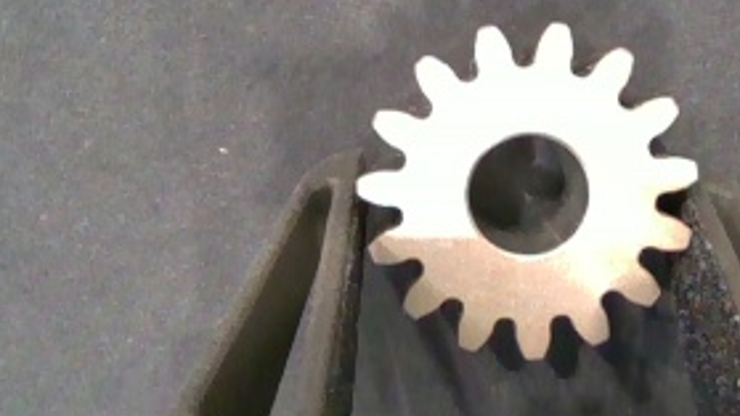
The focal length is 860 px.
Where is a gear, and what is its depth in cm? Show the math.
Pixel: (537, 102)
Endpoints: (510, 319), (546, 30)
Size in the image = √((546 − 510)² + (319 − 30)²) = 291 px
Actual size ≈ 3.8 cm
Depth = focal length × actual size / size in the image = 860 × 3.8 / 291 = 11.2 cm
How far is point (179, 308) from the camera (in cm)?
13.4
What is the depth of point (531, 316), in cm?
11.3
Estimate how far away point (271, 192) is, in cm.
13.1
